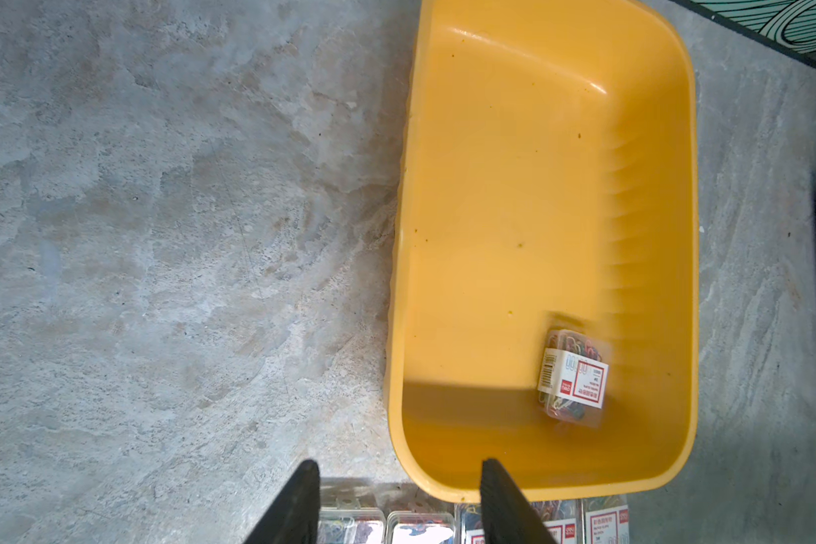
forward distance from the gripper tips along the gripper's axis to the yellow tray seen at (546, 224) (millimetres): 236
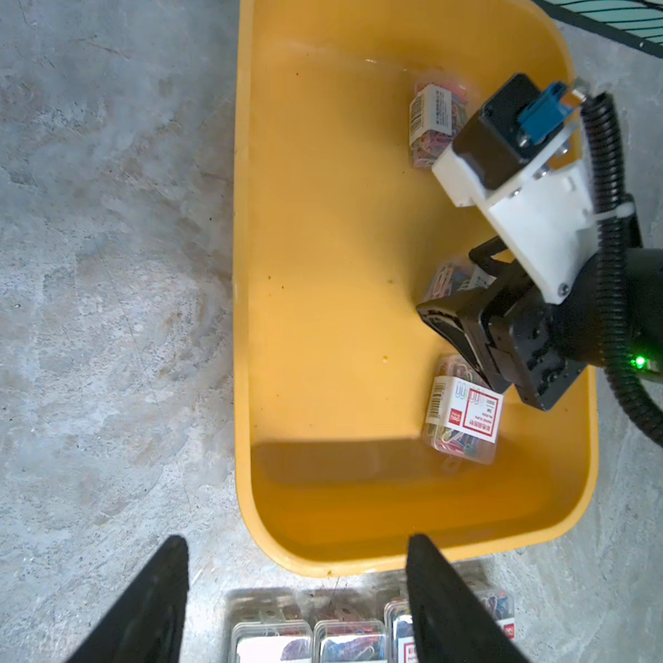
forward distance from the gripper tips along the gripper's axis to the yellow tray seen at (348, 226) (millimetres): 232
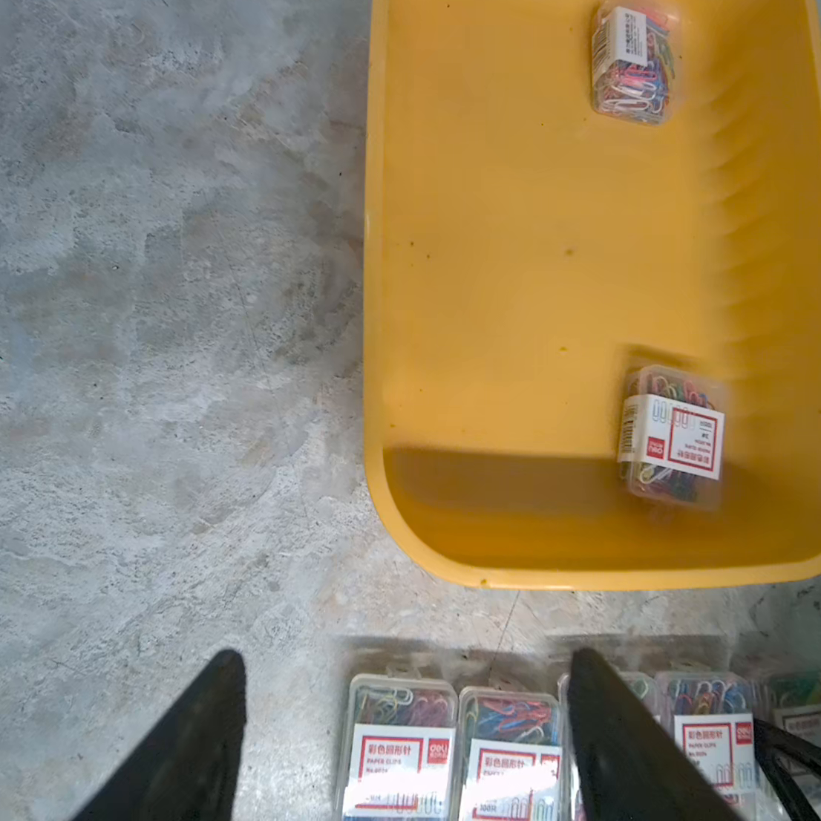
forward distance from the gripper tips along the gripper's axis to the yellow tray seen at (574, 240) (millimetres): 251
